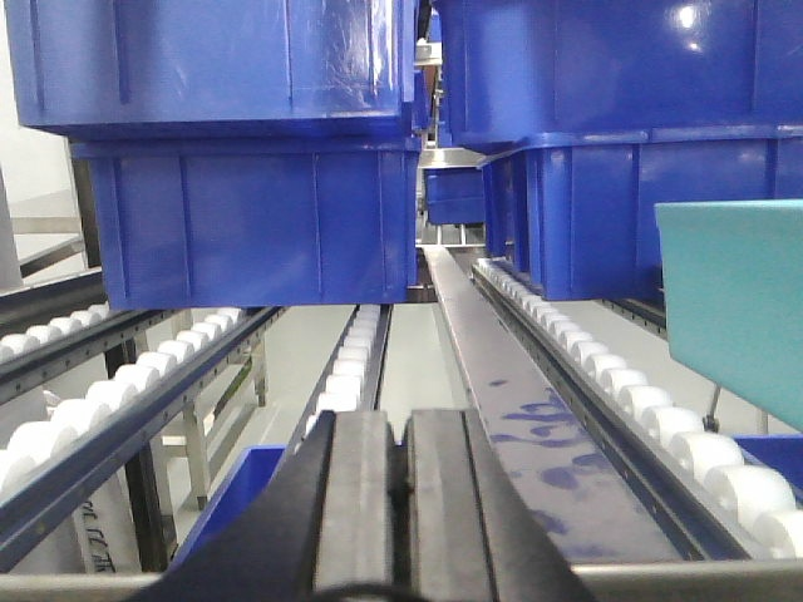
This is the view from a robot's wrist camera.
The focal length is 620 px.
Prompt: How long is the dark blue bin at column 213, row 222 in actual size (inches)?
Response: 12.5 inches.

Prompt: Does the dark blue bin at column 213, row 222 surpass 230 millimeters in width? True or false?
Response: False.

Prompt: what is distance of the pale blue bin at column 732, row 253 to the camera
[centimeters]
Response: 35.4 centimeters.

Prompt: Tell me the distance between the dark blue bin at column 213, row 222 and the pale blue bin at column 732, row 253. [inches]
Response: 18.3 inches.

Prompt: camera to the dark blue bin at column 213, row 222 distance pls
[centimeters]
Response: 63.3 centimeters.

